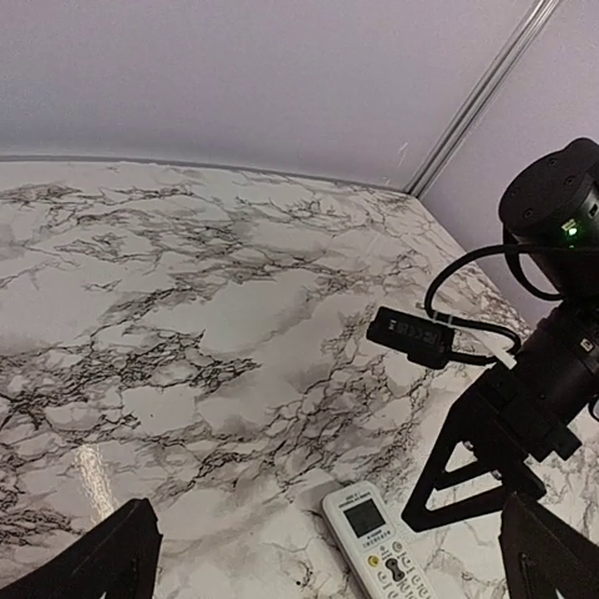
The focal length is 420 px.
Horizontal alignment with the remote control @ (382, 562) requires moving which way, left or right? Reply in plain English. My answer: right.
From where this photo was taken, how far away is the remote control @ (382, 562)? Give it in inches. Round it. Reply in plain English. It's about 10 inches away.
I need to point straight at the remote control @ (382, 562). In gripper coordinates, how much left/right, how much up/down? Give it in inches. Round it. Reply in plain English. Move 2 inches to the right and 7 inches down.
